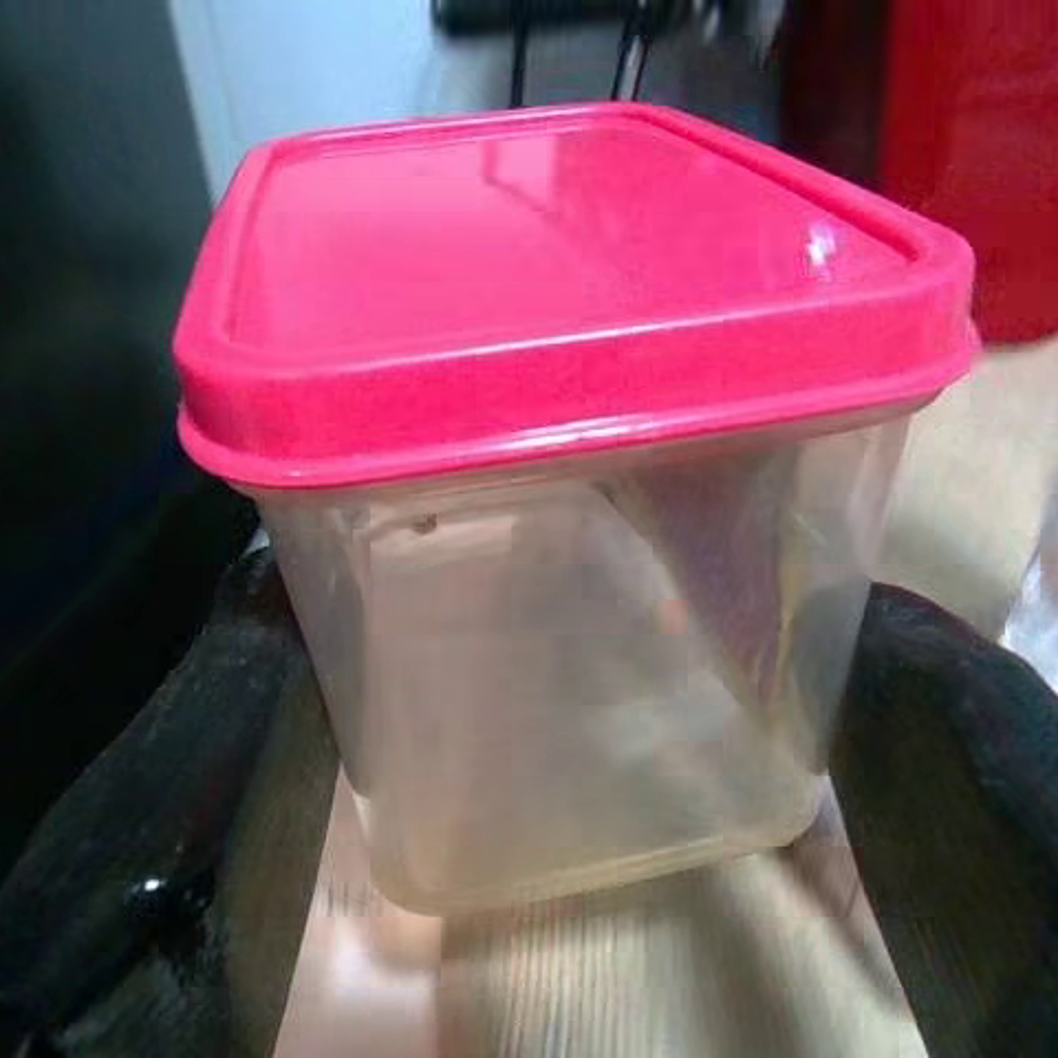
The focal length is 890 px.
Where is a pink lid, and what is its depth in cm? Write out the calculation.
Location: (567, 276)
Edges: (177, 329), (951, 232)
Size in the image = sqrt((951 - 177)**2 + (329 - 232)**2) = 780 px
Actual size ~ 6.2 cm
Depth = focal length * actual size / size in the image = 890 * 6.2 / 780 = 7.1 cm
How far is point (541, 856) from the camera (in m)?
0.106
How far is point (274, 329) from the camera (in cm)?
6.9
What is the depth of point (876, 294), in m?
0.064
